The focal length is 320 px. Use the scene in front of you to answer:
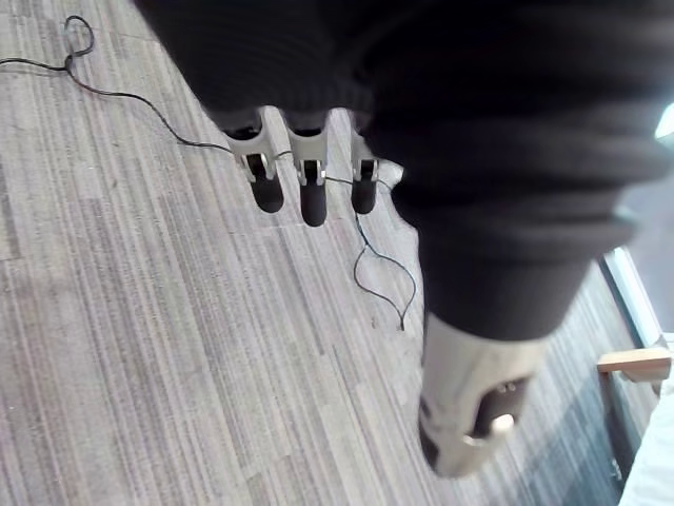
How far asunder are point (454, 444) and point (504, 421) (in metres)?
0.015

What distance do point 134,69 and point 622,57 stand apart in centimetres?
99.9

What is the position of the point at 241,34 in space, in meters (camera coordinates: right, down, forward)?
(-0.020, -0.043, 0.061)

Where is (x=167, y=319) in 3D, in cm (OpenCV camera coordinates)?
(-33.3, 10.7, 59.4)

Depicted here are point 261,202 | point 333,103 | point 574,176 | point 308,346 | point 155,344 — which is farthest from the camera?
point 308,346

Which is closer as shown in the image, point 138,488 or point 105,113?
point 138,488

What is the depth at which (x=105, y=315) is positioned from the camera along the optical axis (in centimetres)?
53.9

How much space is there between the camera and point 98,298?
53.9cm

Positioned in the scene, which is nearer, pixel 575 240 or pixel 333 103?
pixel 575 240

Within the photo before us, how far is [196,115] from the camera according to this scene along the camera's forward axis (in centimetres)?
82.9

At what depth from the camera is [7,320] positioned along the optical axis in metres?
0.475

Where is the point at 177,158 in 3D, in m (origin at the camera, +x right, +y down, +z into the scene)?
(-0.377, -0.231, 0.711)

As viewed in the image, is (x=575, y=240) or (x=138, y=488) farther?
(x=138, y=488)

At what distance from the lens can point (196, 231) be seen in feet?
2.244

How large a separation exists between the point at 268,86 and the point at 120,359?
2.022ft

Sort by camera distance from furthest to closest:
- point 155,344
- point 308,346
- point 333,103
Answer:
point 308,346 > point 155,344 > point 333,103

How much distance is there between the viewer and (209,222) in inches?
27.89

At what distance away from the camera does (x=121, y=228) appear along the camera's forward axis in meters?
0.596

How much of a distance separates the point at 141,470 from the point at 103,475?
0.050 metres

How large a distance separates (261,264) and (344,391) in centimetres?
37.8

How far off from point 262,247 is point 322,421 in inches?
17.00

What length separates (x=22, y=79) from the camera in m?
0.578

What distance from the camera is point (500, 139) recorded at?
49 mm
